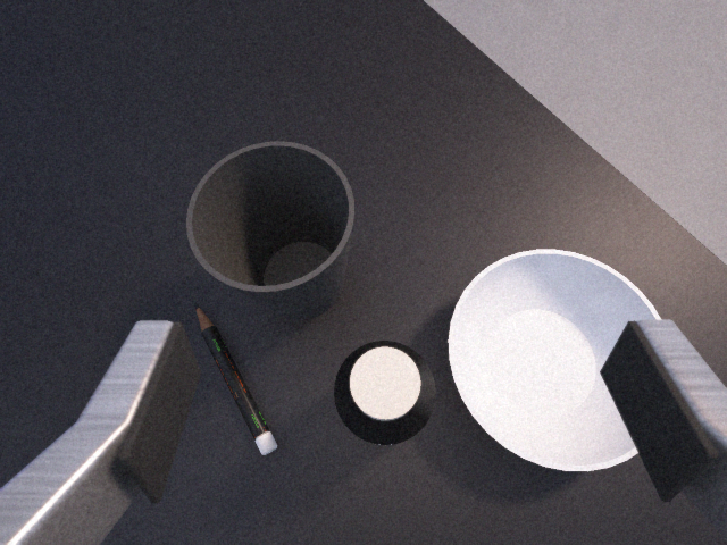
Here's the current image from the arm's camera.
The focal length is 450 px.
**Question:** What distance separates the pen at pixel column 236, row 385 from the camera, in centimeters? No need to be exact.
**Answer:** 29 cm or so.

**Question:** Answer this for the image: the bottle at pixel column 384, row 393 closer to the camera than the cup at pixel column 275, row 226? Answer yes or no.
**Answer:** Yes

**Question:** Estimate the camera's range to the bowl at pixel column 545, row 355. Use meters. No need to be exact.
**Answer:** Depth: 0.30 m.

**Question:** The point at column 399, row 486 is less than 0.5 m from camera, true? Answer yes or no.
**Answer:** Yes

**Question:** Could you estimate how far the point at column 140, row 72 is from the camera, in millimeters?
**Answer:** Depth: 404 mm.

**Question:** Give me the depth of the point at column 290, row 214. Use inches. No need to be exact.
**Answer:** Depth: 12 in.

